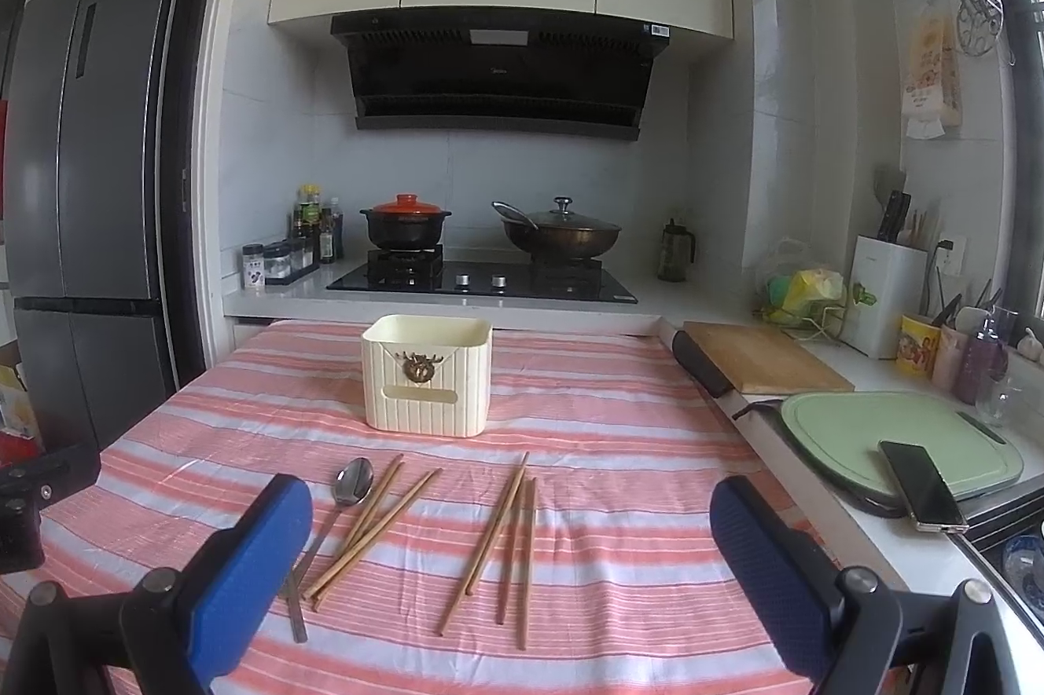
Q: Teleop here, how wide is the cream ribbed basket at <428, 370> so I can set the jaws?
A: 16.3 centimetres.
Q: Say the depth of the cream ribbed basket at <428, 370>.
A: 59.2 centimetres.
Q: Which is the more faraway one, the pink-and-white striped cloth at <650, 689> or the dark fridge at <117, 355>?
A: The dark fridge.
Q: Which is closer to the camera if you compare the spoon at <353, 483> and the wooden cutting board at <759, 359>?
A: The spoon.
